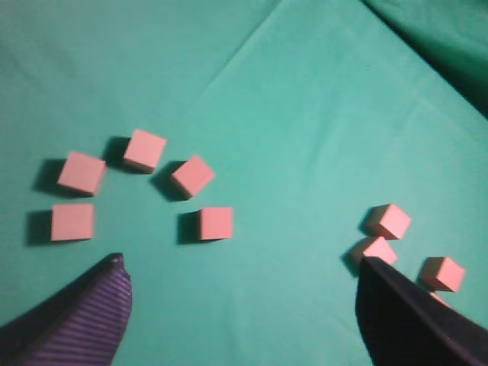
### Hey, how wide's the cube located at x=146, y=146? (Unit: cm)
3.0 cm

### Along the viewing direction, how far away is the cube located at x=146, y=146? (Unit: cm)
36.0 cm

